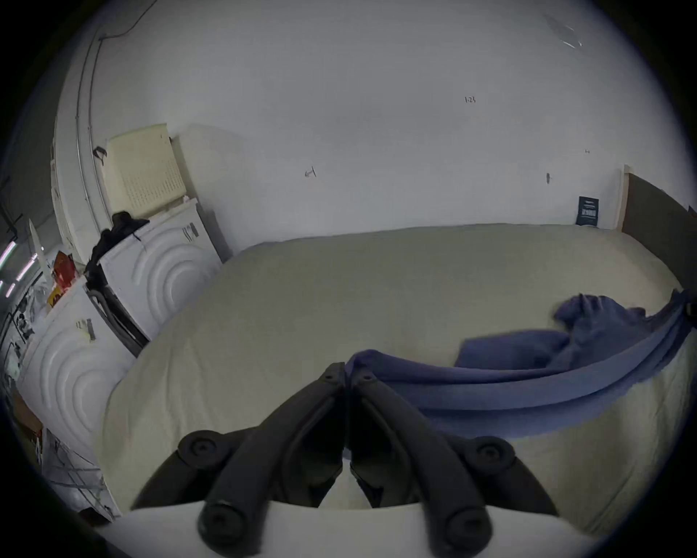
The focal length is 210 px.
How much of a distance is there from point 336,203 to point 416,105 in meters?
0.49

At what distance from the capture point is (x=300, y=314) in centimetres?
44.6

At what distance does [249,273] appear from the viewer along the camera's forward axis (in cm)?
69.0

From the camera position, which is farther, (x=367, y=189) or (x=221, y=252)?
(x=221, y=252)

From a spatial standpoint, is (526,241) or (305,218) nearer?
(526,241)

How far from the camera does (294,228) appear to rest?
2.945ft

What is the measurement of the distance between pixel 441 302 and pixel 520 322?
0.16 metres

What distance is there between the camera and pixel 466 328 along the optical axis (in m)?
0.31

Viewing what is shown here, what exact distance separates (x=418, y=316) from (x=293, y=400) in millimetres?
329

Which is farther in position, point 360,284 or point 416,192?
point 416,192

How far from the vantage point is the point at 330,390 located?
0.271 feet

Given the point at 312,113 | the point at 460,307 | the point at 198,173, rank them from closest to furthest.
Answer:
1. the point at 460,307
2. the point at 312,113
3. the point at 198,173

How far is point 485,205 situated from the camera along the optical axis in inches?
25.48

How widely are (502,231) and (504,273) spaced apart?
0.899ft

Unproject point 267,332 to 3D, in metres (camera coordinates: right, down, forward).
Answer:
(-0.179, 0.115, 0.416)

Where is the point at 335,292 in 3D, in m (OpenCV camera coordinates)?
(-0.033, 0.029, 0.490)

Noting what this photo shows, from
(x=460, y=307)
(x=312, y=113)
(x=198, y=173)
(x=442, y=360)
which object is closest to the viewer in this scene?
(x=442, y=360)

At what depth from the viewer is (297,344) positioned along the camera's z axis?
37.3 centimetres

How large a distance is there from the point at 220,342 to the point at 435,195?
821 mm

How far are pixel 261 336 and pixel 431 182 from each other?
727 mm

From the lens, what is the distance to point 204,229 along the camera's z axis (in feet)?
2.79

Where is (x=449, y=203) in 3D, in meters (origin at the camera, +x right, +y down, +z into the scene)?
(0.380, -0.289, 0.684)

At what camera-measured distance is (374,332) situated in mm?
359
